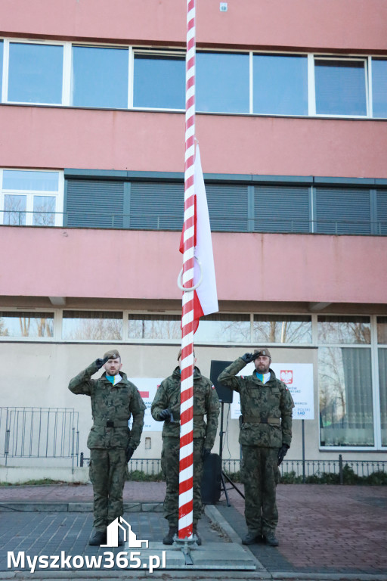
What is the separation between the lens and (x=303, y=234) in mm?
16281

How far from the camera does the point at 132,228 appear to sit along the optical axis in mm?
16094

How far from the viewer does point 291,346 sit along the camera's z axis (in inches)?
666

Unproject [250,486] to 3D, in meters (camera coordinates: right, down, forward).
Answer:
(0.68, 2.34, 8.20)

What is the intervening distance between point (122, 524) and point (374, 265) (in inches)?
383

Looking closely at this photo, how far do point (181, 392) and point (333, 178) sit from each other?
1061cm

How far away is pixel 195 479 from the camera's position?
7.95 meters

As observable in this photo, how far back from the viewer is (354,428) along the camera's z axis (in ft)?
55.6

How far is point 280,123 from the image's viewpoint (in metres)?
17.0

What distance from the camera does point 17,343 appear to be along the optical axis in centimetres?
1658

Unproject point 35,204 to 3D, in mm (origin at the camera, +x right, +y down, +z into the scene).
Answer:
(-3823, -2081, 16672)

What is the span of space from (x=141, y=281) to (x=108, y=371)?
314 inches

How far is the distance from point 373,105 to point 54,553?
13995 mm

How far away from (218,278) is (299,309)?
239 centimetres

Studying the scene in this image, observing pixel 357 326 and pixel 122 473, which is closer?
pixel 122 473

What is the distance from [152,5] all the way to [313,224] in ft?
22.2

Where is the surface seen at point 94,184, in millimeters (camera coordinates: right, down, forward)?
(-2404, -2588, 16750)

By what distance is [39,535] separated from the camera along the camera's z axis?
8609 mm

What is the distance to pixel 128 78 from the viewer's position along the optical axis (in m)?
17.2

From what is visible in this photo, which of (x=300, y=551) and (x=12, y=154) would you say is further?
(x=12, y=154)
